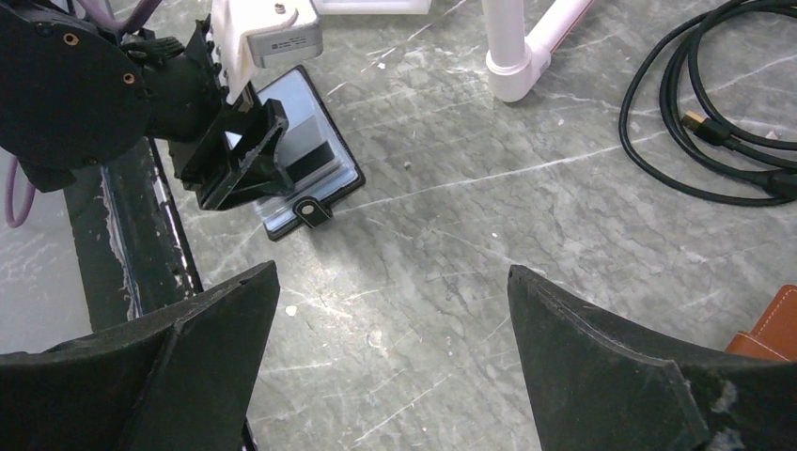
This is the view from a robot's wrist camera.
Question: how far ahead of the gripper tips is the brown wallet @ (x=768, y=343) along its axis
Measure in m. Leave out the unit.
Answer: 0.018

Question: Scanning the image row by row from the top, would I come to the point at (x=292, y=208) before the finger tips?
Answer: yes

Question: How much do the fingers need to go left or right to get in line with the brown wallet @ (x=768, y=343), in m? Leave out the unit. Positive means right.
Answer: 0.219

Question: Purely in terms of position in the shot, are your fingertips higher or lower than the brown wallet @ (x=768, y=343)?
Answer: higher

